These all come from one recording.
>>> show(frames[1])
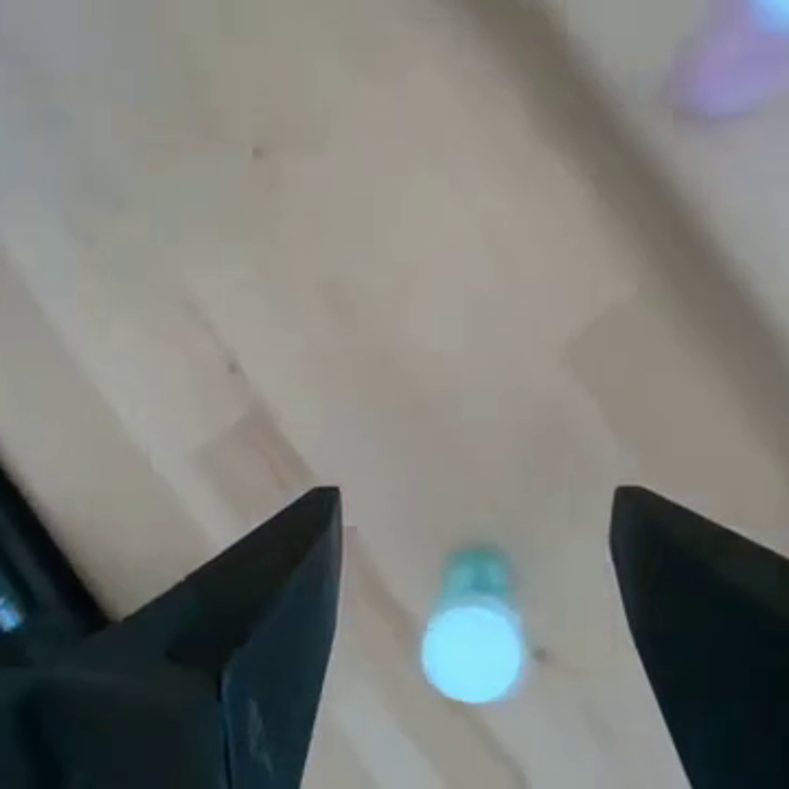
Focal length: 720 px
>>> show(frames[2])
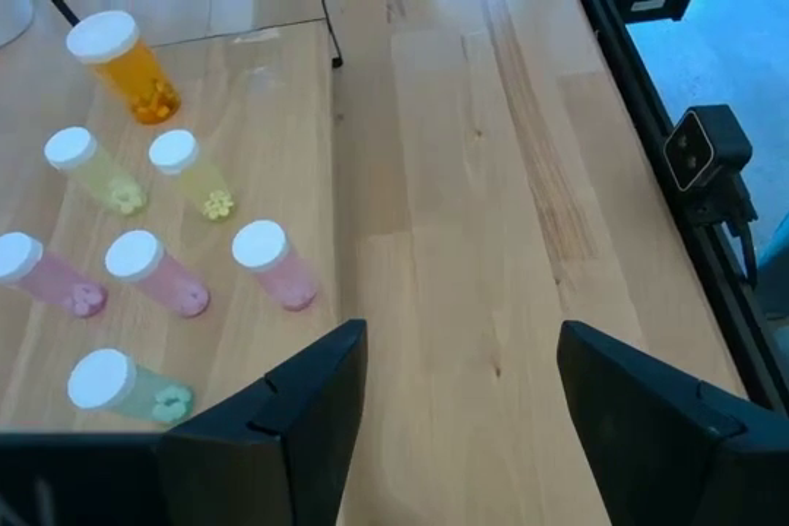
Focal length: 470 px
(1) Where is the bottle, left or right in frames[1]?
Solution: Right.
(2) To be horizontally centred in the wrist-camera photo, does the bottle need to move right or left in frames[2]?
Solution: Right.
